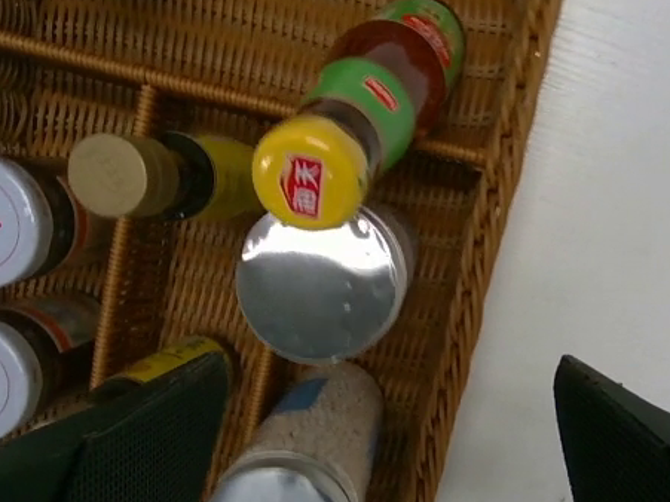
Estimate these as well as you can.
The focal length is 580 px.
**Along the approach axis only, how far from the fingertips to the white-lidded jar located at (8, 360)?**
Approximately 6.5 cm

**How far apart sideways are the gripper tips and the white-lidded jar located at (8, 360), and in what direction?**
Left: 18.3 cm

**What is the remaining forward travel for the fingers to reach the wicker tray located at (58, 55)?**
Approximately 18.6 cm

**hmm, the wicker tray... left of my hand or right?**
Left

